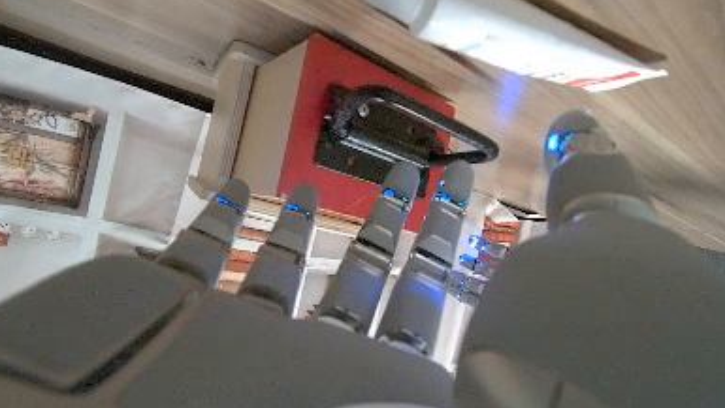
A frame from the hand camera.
the point at column 716, row 113 distance from viewpoint ... 190 mm
range delta the point at column 147, row 230 minus the point at column 526, row 181 ... 89 mm
measured depth of the point at column 61, row 172 ... 583 mm
distance from camera to the point at column 676, row 115 ... 206 mm
the point at column 596, row 8 depth estimate ... 142 mm
